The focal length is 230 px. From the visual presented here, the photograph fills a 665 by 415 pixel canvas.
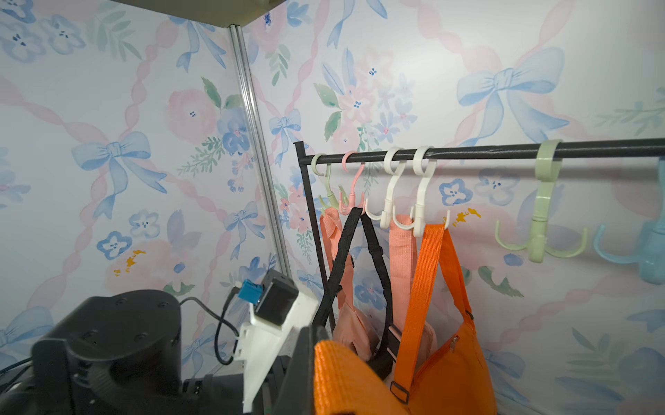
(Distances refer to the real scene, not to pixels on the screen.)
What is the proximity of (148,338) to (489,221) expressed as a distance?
0.58m

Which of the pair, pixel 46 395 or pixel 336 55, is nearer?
pixel 46 395

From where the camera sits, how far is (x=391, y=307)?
517mm

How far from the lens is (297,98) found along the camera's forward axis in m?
0.70

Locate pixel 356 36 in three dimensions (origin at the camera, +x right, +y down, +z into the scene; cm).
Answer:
(9.2, -37.6, 54.5)

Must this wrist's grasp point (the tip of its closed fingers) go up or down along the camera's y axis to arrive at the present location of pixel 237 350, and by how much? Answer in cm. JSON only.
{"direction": "down", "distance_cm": 6.6}

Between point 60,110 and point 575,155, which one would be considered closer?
point 575,155

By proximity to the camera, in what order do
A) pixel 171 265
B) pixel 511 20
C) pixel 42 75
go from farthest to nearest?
pixel 171 265, pixel 42 75, pixel 511 20

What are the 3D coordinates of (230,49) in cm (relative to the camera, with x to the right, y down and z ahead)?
(-27.7, -47.2, 74.1)

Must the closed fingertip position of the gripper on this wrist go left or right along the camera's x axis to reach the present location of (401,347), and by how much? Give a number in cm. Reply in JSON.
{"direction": "right", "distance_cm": 14.4}

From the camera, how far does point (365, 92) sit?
0.57 metres

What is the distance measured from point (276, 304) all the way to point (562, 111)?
0.52m

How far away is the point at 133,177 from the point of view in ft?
1.87

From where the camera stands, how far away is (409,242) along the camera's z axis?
0.41 meters

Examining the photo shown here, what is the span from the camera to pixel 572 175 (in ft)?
1.29

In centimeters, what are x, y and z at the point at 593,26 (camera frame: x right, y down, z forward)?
(40.0, -24.5, 33.8)

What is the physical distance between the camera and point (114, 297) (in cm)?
16.3

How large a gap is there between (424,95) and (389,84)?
83 millimetres

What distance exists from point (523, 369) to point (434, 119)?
56.5 cm

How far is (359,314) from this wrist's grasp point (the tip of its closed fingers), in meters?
0.45

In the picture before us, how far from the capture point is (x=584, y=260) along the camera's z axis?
413 mm

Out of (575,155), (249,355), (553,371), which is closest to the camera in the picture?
(249,355)

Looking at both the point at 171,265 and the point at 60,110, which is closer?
the point at 60,110

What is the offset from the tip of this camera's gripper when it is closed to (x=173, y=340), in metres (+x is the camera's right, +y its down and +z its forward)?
(-0.093, 0.029, 0.055)

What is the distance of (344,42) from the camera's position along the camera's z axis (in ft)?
1.85

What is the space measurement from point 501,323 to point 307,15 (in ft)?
2.77

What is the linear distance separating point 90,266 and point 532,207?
3.050ft
